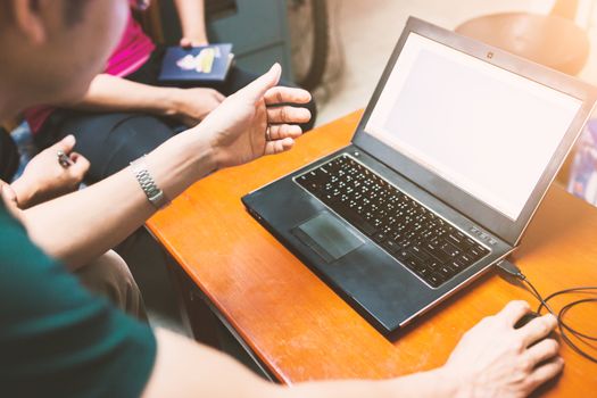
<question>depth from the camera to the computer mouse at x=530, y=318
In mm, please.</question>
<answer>About 936 millimetres from the camera.</answer>
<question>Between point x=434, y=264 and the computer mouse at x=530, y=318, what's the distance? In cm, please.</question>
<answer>Around 12.8 centimetres, point to point.</answer>
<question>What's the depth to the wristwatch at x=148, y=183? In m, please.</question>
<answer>Its depth is about 1.054 metres.</answer>
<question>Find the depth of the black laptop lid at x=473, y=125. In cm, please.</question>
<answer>Maybe 104.9 centimetres.</answer>
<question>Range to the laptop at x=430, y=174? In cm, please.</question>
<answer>Roughly 108.9 centimetres.</answer>
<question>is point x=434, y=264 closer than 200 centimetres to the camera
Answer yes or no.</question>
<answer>yes</answer>
